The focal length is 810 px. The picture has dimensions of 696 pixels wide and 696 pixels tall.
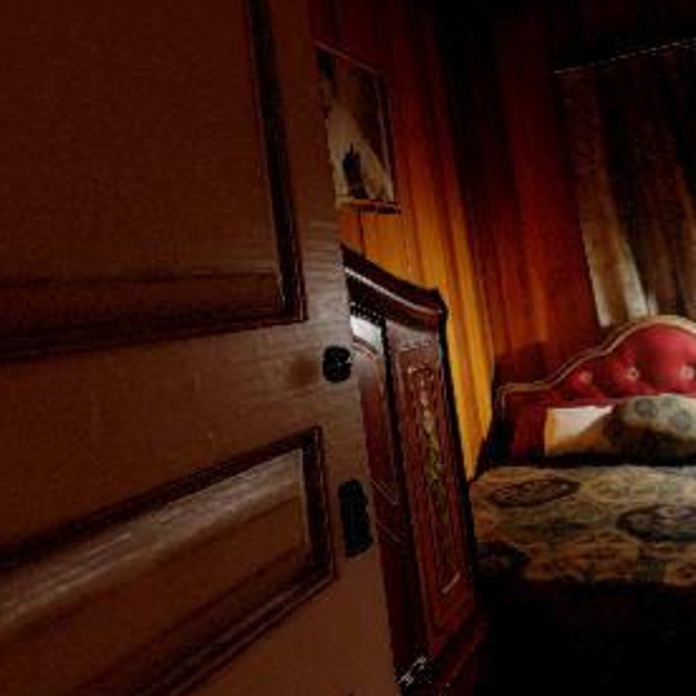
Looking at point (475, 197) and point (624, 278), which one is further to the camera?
point (475, 197)

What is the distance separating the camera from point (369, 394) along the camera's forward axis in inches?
69.1

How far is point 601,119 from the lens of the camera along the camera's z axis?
3.86 meters

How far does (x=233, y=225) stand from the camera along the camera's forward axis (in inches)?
41.2

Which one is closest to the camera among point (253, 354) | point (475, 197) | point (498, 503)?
point (253, 354)

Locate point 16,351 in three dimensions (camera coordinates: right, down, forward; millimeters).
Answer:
(-306, -1, 742)

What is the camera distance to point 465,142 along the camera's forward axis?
14.1 feet

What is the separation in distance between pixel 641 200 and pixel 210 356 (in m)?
3.39

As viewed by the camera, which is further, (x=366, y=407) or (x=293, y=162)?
(x=366, y=407)

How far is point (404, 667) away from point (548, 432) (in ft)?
7.00

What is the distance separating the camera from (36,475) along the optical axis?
745 mm

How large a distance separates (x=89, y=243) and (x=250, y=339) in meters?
0.30

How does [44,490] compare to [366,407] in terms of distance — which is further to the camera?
[366,407]

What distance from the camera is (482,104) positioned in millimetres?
4215

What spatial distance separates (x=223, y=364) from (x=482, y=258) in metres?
3.46

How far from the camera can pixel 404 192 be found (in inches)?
136

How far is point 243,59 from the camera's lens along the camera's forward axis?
1.10 meters

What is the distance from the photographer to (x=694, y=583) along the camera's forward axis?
220 cm

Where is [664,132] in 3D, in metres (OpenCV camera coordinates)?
(1.49, -1.03, 3.75)

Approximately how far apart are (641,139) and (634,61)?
384 mm

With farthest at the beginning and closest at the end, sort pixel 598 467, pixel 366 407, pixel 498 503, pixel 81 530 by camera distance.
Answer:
pixel 598 467 > pixel 498 503 > pixel 366 407 > pixel 81 530

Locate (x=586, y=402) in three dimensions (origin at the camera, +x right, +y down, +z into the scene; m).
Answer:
(1.09, 0.21, 3.90)

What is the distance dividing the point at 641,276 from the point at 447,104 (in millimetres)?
1289
